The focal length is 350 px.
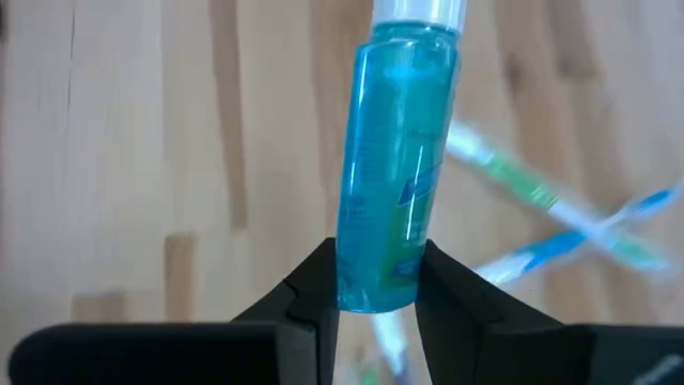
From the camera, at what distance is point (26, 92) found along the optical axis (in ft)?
0.598

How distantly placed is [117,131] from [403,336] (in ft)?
0.633

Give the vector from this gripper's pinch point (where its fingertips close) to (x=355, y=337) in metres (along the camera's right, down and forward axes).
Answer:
(-0.003, 0.060, 0.082)

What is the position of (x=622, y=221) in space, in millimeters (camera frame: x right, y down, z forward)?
(190, 19, 232)

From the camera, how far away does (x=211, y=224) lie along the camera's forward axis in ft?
0.616

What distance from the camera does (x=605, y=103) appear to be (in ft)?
0.817

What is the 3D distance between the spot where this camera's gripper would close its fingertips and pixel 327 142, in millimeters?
111

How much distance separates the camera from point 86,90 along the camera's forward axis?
0.188 m

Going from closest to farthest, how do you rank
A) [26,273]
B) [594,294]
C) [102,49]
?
[26,273]
[102,49]
[594,294]

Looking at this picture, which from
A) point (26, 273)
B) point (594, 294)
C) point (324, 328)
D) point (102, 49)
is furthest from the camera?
point (594, 294)

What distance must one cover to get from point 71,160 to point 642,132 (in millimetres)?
369

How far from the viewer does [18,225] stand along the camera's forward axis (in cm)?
17.2

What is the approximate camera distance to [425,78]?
0.073 m

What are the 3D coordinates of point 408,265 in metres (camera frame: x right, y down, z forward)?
(0.016, 0.017, 0.084)

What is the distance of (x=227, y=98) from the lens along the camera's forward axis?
201mm

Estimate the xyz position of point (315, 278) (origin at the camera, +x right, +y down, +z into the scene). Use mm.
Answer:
(-6, 19, 76)

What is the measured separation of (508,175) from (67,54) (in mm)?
268

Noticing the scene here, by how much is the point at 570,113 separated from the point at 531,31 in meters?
0.065

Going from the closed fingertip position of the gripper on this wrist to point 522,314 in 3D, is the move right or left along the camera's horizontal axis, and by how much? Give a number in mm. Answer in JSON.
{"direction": "right", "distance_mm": 22}

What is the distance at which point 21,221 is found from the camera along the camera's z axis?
17.2cm

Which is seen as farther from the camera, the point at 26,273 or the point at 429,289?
the point at 26,273

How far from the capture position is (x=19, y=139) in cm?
17.8

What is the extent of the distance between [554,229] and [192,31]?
0.256 m

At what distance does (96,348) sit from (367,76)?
65 mm

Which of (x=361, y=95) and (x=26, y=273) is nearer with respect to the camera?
(x=361, y=95)

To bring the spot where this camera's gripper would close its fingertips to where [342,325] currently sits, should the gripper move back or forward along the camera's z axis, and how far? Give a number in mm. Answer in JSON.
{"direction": "forward", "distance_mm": 81}
